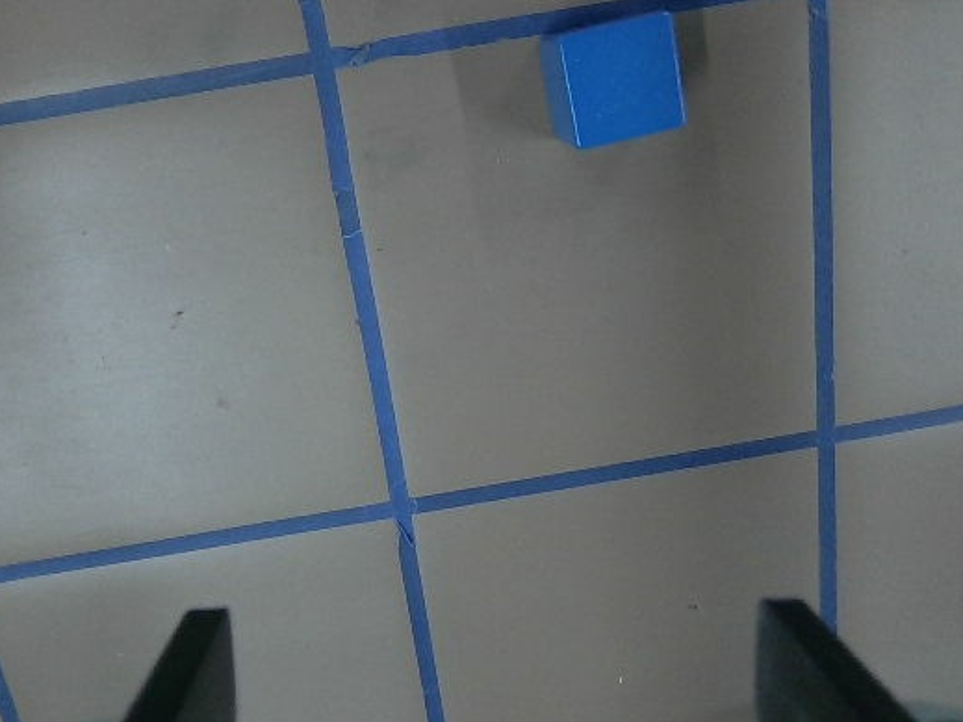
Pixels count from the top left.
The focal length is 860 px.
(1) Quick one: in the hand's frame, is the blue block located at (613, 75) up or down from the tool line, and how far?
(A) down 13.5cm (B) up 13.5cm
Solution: (B)
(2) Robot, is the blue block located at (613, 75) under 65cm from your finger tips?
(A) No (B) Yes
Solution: (B)
